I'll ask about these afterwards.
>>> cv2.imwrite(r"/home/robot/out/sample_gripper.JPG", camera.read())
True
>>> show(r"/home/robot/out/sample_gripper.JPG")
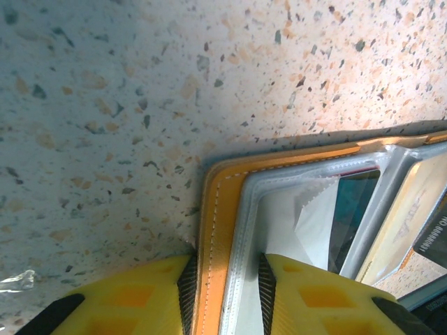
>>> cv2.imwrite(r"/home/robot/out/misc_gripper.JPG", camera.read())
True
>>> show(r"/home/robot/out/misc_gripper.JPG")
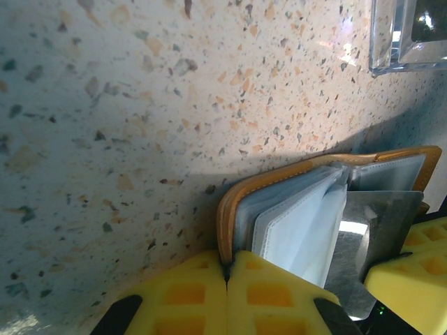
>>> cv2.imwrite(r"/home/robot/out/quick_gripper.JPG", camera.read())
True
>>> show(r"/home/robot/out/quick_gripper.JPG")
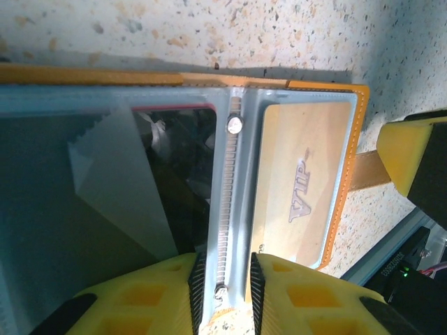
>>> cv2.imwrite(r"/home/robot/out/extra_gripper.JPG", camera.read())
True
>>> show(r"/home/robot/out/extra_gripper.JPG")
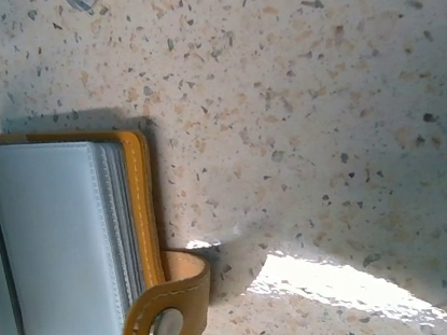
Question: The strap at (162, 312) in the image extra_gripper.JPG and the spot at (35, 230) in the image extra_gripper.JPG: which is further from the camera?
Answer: spot at (35, 230) in the image extra_gripper.JPG

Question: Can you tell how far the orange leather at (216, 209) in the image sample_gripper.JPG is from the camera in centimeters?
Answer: 7.6

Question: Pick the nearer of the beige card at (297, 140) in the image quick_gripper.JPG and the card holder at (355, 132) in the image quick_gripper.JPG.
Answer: beige card

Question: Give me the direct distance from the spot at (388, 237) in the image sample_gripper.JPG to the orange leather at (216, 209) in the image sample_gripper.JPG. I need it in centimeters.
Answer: 10.3

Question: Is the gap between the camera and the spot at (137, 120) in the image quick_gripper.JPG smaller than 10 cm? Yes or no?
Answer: yes

